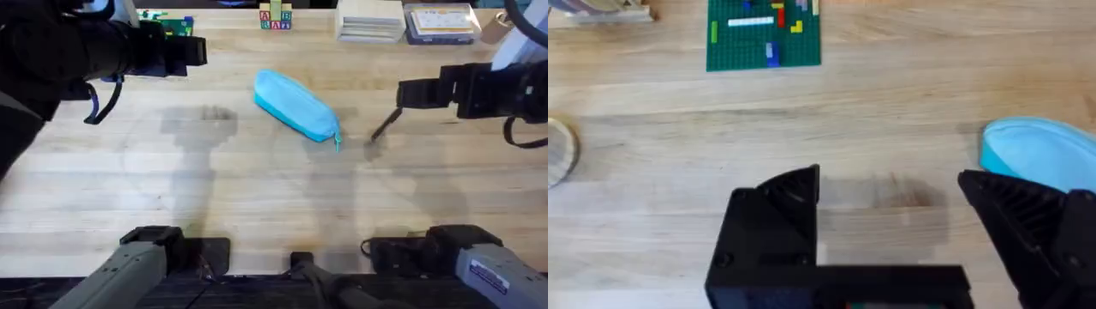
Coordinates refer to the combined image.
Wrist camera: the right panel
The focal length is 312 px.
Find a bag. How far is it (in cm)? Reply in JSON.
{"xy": [1036, 155], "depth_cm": 33.8}
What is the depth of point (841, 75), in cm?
43.1
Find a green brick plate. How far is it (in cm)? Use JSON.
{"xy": [765, 32], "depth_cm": 44.7}
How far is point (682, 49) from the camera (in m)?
0.453
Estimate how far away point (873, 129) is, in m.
0.413
